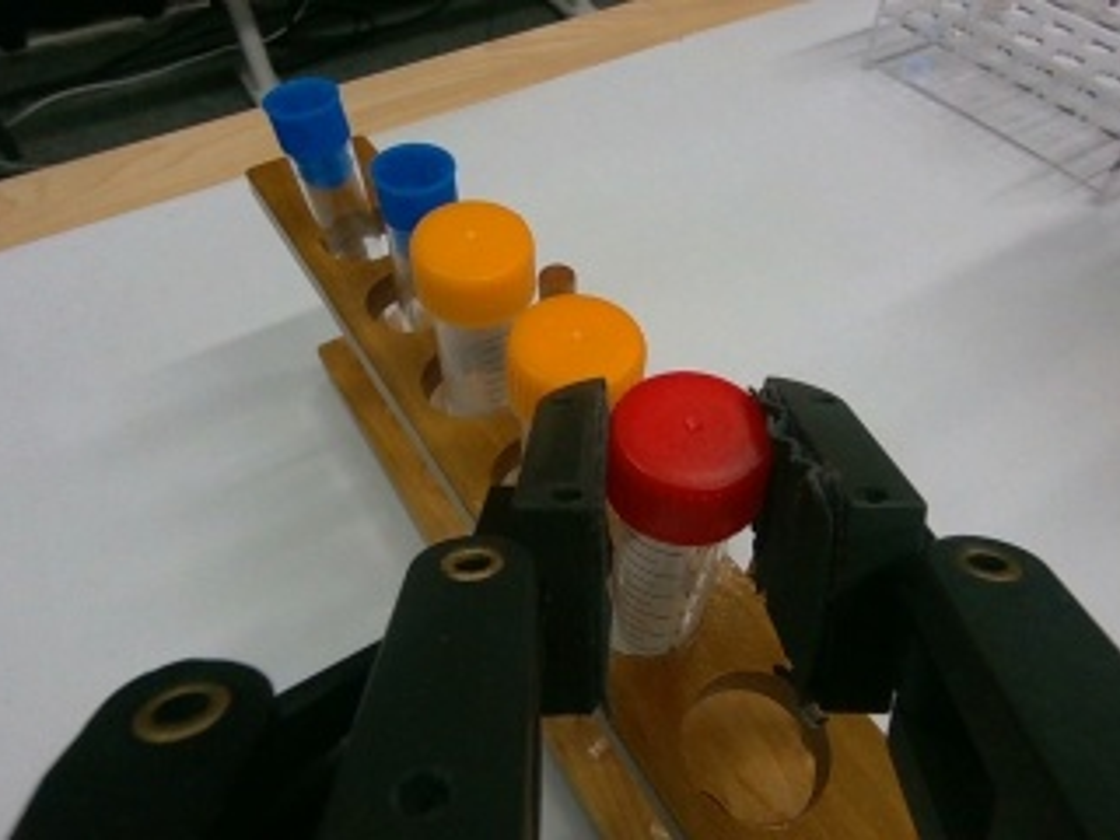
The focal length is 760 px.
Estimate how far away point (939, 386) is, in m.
0.28
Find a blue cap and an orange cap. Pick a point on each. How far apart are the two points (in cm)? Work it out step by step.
Blue cap: at (414, 169), depth ≈ 15.0 cm
Orange cap: at (470, 236), depth ≈ 12.9 cm
Difference across the image ≈ 2.4 cm
Depth difference = 15.0 - 12.9 = 2.1 cm
Straight-line distance = √(difference across the image² + depth difference²) = √(2.4² + 2.1²) = 3.2 cm
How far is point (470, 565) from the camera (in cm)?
7.0
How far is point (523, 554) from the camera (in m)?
0.07
